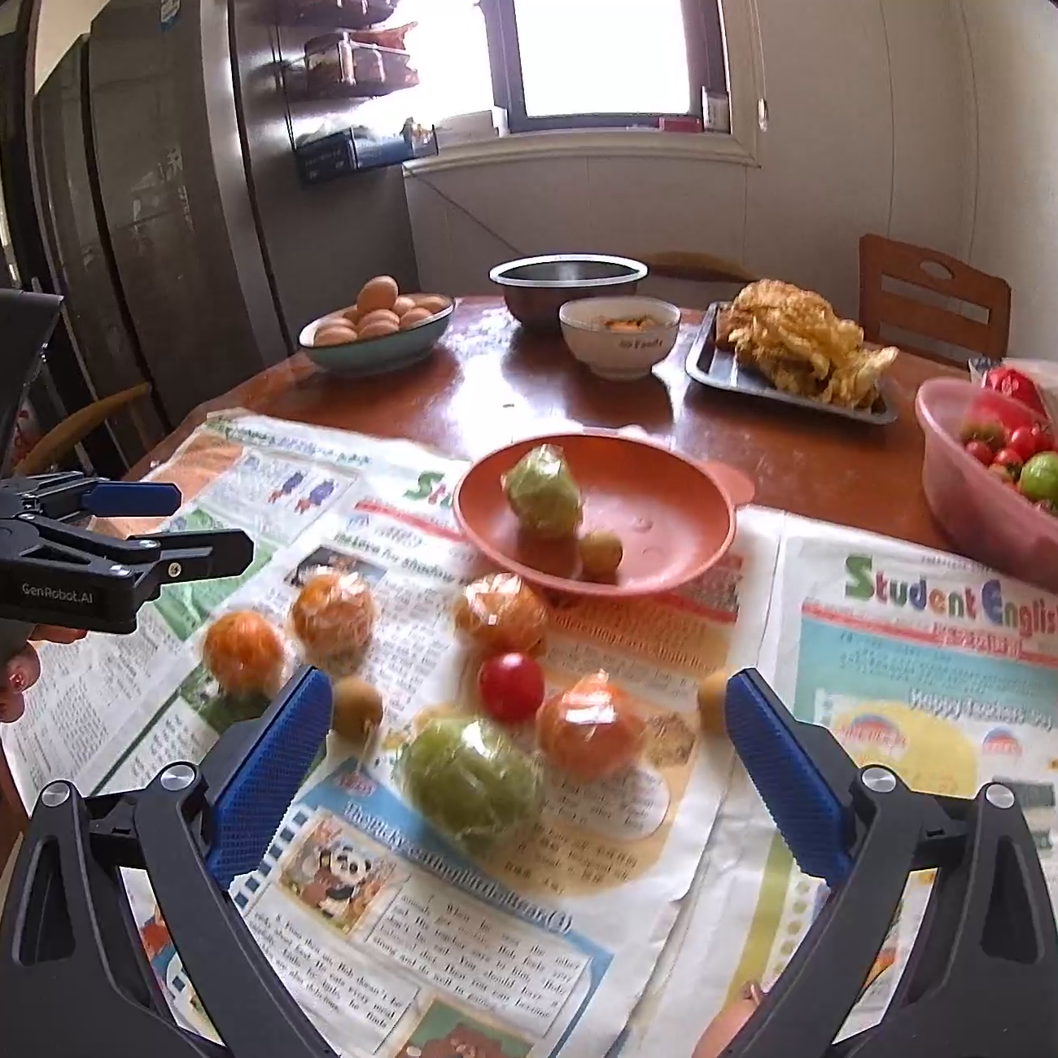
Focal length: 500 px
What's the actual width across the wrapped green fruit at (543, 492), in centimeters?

3.5 centimeters

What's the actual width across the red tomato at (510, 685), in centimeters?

2.7 centimeters

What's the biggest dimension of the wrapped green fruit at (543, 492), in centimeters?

5.1 centimeters

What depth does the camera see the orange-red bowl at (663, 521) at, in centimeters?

28.2 centimeters

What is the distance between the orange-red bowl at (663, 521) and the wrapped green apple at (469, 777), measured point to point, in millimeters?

187 millimeters

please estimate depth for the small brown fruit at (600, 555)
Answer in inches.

9.6 inches

